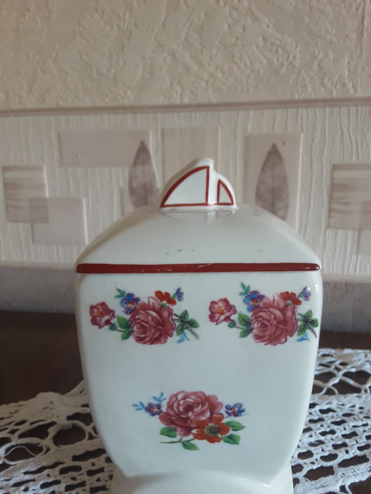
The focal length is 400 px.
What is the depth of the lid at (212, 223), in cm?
22.8
